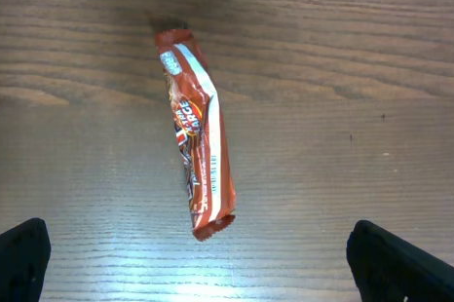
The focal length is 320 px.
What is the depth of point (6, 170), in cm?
26.7
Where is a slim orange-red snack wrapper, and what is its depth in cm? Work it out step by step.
Location: (192, 94)
Opposite edges: (177, 20), (219, 230)
Apparent size = sqrt((219 - 177)^2 + (230 - 20)^2) = 214 px
Actual size: about 18.6 cm
Depth = focal length * actual size / apparent size = 320 * 18.6 / 214 = 27.8 cm
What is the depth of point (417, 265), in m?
0.067
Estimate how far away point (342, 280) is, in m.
0.290
